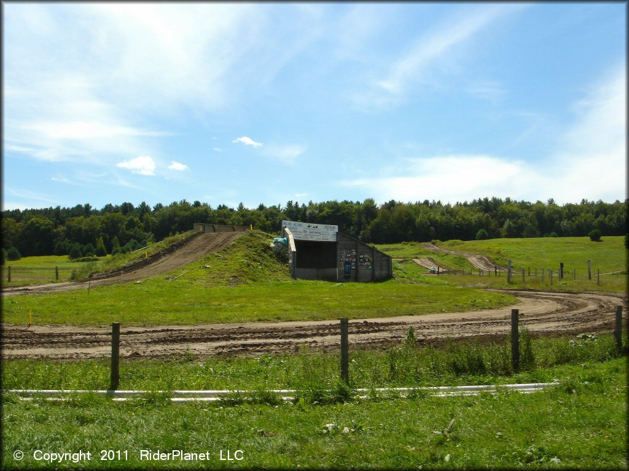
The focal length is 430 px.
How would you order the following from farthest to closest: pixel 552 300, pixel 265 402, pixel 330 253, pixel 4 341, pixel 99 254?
1. pixel 99 254
2. pixel 330 253
3. pixel 552 300
4. pixel 4 341
5. pixel 265 402

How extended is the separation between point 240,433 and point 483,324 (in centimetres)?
1415

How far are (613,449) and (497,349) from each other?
4859 millimetres

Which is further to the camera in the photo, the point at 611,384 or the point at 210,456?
the point at 611,384

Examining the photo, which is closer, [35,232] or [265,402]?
[265,402]

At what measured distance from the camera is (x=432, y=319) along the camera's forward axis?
63.5ft

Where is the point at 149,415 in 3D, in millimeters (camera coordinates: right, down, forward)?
(-2571, 2810, 6758)

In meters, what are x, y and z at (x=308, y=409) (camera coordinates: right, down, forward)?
(-0.10, 2.84, 7.07)

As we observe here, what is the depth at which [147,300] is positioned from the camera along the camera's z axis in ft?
76.3

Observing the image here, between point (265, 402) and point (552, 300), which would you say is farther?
point (552, 300)

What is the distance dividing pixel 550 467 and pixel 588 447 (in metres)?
0.80

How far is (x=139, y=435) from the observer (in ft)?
19.2

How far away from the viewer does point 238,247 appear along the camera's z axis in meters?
40.6

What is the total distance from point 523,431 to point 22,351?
12.8m

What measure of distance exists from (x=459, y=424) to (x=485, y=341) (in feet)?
27.0

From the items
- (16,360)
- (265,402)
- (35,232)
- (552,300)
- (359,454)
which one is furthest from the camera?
(35,232)

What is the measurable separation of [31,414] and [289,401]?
4036 millimetres

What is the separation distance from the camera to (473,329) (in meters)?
16.4

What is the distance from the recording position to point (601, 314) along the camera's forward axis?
68.8 feet

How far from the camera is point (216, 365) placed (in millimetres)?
10227

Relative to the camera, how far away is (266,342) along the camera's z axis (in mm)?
13852

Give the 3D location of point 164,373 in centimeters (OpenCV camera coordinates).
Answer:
(-325, 300, 943)

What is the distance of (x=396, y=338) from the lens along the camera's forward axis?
1453 cm
